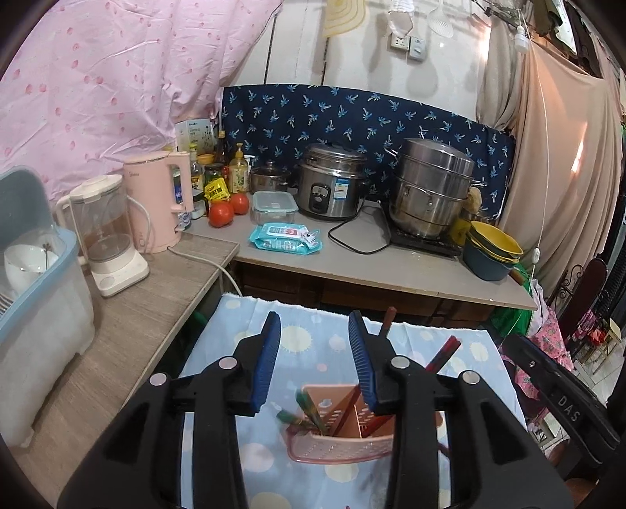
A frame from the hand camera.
If I drew a straight line from the spot at <481, 309> to the spot at <289, 179>, how long would it be?
(A) 1612 millimetres
(B) 971 millimetres
-> B
How far from the camera would you say the spot at <481, 309> is?
(A) 384 millimetres
(B) 199 millimetres
(C) 744 millimetres
-> C
Is the spot at <289, 179> more in the foreground than the spot at <179, 265>?
(A) Yes
(B) No
-> B
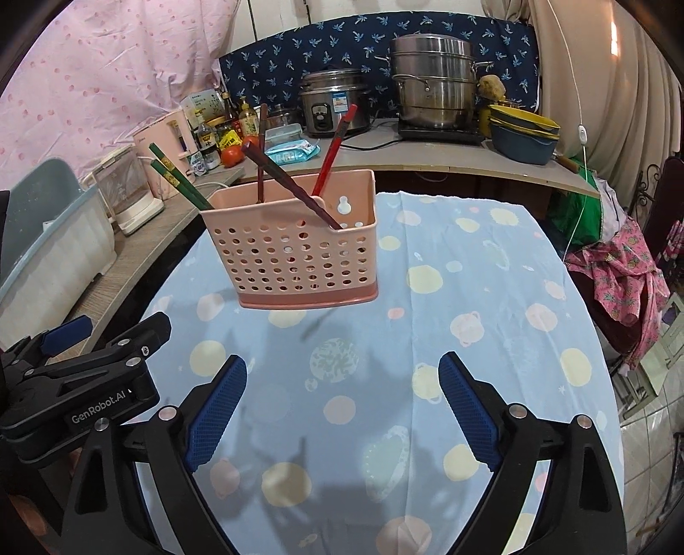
If I drew a straight line from the spot at <193, 346> to the spot at <201, 158>, how long would it be?
(A) 770 millimetres
(B) 382 millimetres
(C) 190 millimetres
(D) 94 millimetres
-> A
How far from the camera would you say the spot at <203, 182> is?
(A) 1349 millimetres
(B) 308 millimetres
(C) 645 millimetres
-> C
Is the spot at <131, 280> more in the foreground than the spot at <330, 279>?
(A) No
(B) Yes
-> A
